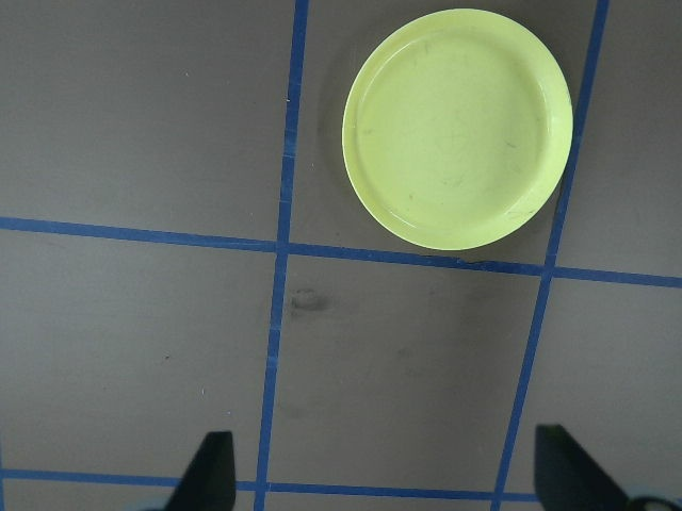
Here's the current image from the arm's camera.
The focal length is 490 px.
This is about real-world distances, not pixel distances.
1. What's the straight distance from the spot at pixel x=422, y=312 over to the spot at pixel x=33, y=275?
around 0.333 m
2. Along the viewing direction, how far away is the spot at pixel x=20, y=451?
around 0.449 m
3. The spot at pixel x=164, y=331 to the spot at pixel x=519, y=359, how far?
around 0.324 m
4. Range to the spot at pixel x=572, y=277?
around 0.446 m
